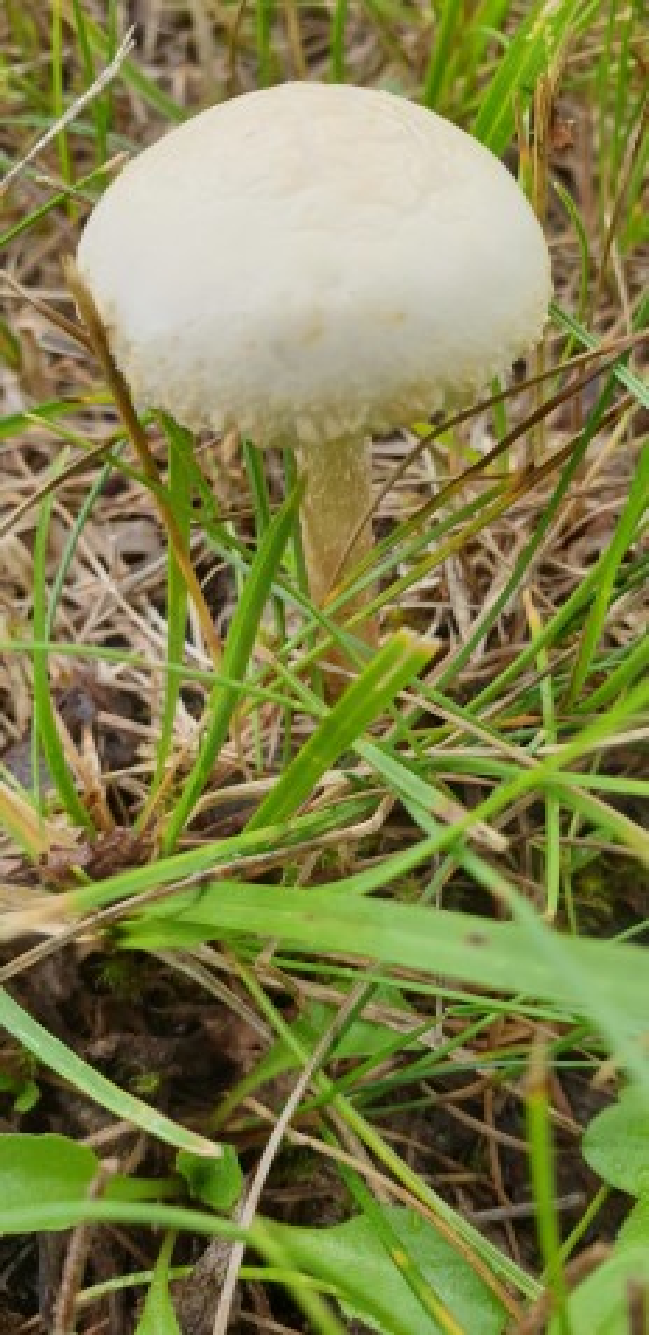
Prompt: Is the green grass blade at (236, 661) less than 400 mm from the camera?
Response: Yes

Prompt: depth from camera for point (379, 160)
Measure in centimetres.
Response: In camera coordinates, point (379, 160) has a depth of 22 cm.

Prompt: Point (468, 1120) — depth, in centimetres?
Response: From the lens, point (468, 1120) is about 25 cm away.

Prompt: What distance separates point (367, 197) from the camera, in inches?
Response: Relative to the camera, point (367, 197) sits at a depth of 8 in.

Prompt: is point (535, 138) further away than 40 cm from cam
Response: No

